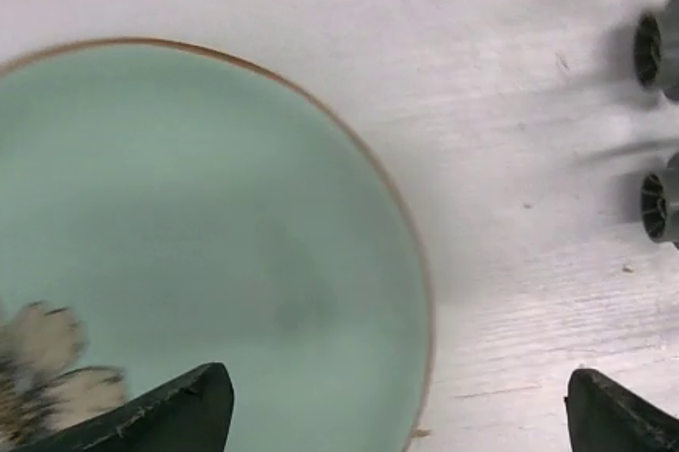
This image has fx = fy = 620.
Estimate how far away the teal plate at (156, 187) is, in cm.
24.9
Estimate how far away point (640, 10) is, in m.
0.218
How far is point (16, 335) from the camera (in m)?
0.240
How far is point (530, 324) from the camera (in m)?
0.246
